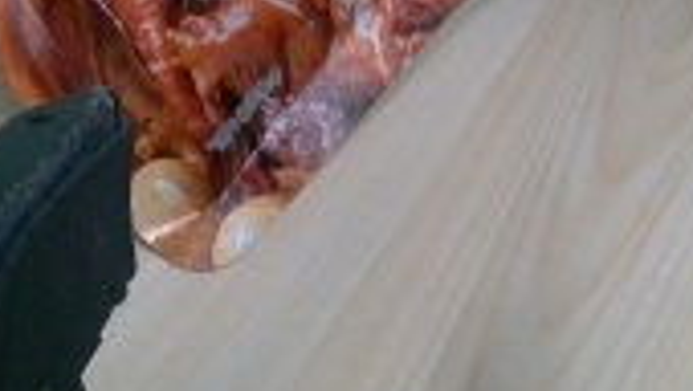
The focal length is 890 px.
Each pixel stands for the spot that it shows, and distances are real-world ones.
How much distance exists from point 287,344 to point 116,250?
9.6 cm

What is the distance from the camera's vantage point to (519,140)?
0.22 meters

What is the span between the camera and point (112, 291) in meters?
0.09

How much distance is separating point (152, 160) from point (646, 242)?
0.11 metres

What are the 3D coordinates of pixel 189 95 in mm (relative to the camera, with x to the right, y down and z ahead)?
(-34, -22, 194)

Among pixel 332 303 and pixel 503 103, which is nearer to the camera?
pixel 332 303

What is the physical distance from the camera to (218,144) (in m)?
0.20

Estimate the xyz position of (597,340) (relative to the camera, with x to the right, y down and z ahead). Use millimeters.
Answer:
(53, 30, 189)

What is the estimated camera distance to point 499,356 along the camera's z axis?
0.611 ft

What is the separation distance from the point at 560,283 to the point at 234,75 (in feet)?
0.28

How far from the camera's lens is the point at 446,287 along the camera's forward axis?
0.640 ft

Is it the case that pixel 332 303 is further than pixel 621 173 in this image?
No

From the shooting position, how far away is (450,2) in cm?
22.5

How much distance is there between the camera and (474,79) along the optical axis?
0.23 meters

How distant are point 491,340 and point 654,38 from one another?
0.11m

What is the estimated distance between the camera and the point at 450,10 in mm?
227

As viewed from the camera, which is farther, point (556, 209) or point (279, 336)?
point (556, 209)

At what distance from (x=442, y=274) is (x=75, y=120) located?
0.12 m

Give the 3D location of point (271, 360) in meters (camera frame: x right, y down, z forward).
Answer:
(-0.015, 0.033, 0.184)

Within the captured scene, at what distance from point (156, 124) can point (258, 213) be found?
0.099ft

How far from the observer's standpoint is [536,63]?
9.22 inches
